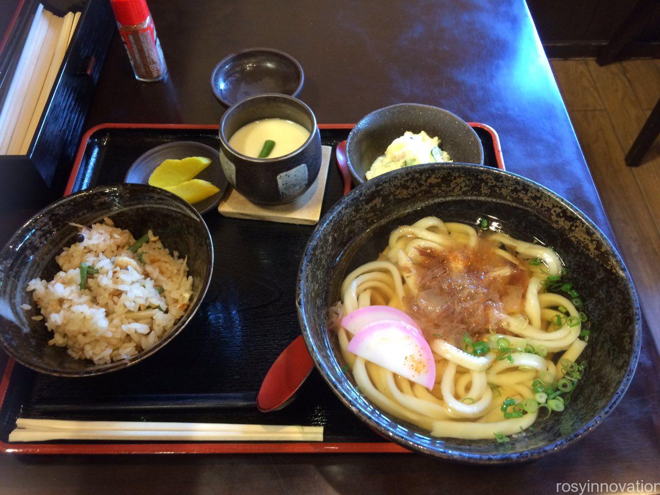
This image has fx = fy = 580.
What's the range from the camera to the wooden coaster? 48.7cm
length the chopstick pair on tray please 20.2cm
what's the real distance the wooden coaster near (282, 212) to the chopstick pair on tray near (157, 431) 19.8cm
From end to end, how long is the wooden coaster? 8.9cm
